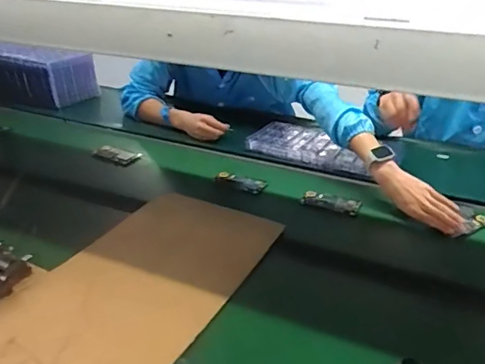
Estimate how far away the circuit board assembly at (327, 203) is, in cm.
105.2
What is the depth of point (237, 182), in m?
1.137
